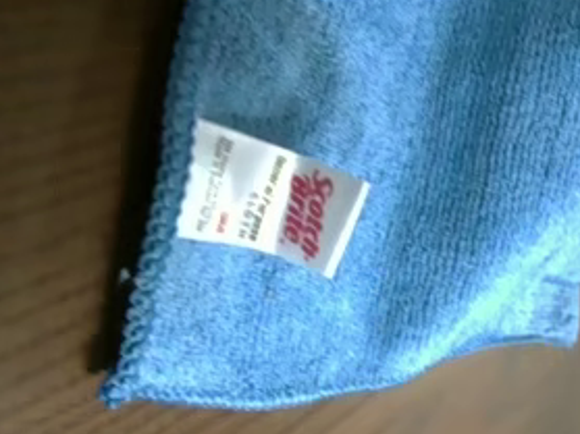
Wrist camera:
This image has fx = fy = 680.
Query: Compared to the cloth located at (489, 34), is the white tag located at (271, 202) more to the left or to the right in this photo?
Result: left
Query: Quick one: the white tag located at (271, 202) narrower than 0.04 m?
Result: Yep
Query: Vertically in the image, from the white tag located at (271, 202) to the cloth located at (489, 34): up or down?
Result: up
